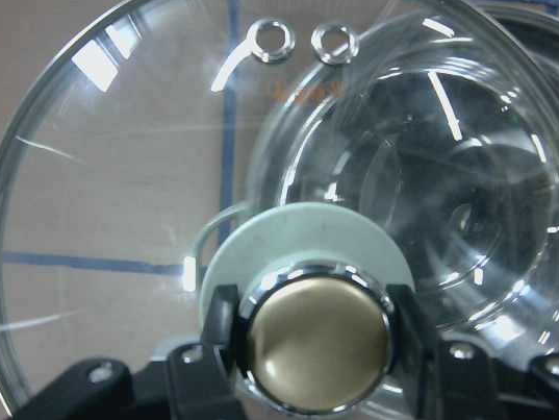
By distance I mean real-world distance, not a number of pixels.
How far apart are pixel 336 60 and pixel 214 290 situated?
11.1 cm

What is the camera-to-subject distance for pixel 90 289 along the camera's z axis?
1.317ft

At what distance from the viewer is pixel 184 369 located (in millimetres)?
105

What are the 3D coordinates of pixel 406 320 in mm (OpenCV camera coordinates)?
(35, 30, 135)

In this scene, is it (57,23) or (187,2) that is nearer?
(187,2)

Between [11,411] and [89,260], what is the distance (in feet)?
0.728

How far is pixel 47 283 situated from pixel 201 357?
12.10 inches

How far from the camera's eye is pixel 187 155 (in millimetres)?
386

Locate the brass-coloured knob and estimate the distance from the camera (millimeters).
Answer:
[316, 344], 135 millimeters

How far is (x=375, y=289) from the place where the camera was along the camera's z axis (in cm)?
13.7

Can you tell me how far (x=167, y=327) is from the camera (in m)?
0.384

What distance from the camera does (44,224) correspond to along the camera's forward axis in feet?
1.176

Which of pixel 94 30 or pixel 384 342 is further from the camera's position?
pixel 94 30

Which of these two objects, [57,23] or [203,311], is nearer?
[203,311]

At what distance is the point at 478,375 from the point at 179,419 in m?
0.061

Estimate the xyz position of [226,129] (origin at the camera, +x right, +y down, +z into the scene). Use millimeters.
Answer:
(-37, -56, 341)

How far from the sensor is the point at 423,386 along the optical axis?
123 millimetres

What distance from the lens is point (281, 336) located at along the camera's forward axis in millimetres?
134
